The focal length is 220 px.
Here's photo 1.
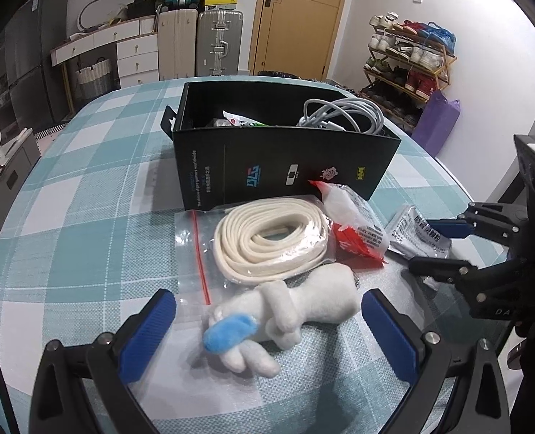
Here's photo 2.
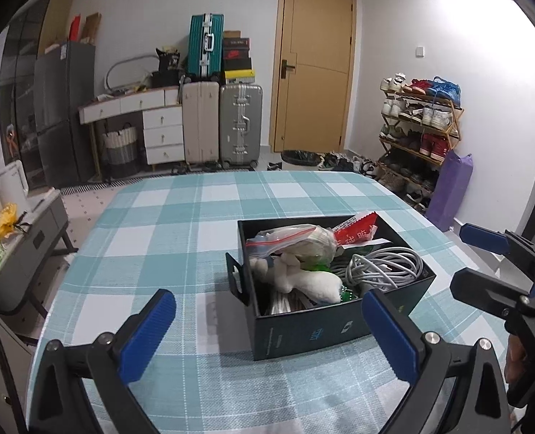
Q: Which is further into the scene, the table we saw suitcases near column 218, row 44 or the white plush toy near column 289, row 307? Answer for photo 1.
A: the table we saw suitcases
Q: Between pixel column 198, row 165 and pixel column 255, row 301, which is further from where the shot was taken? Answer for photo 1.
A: pixel column 198, row 165
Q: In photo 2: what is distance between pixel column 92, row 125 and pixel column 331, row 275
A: approx. 88.4 inches
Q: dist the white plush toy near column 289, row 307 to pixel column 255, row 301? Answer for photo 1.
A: approx. 0.7 inches
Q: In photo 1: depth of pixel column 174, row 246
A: approx. 5.7 inches
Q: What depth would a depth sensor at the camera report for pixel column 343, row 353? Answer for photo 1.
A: approx. 4.4 inches
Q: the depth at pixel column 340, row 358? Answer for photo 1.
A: approx. 4.3 inches
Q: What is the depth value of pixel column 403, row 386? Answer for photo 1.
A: approx. 3.7 inches
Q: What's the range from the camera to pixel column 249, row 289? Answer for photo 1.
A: approx. 4.8 inches
